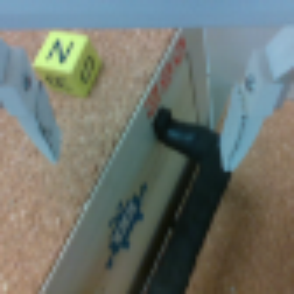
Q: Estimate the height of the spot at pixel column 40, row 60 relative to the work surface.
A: Its height is 3.4 cm.
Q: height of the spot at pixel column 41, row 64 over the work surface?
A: Its height is 3.4 cm.
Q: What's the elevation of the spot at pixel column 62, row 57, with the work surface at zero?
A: Its height is 3.4 cm.
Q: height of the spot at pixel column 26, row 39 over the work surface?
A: It's 0.0 cm up.
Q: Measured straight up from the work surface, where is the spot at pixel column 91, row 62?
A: It's 1.6 cm up.
